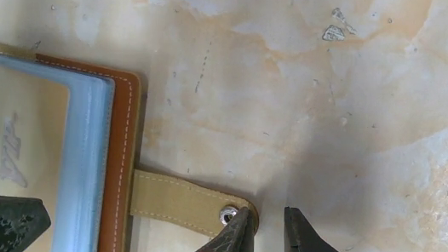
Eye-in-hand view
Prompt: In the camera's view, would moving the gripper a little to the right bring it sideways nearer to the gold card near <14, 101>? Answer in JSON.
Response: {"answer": "no"}

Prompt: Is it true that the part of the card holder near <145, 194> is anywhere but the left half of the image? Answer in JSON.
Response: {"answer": "no"}

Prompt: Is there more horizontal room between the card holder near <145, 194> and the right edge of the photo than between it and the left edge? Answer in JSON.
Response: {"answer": "yes"}

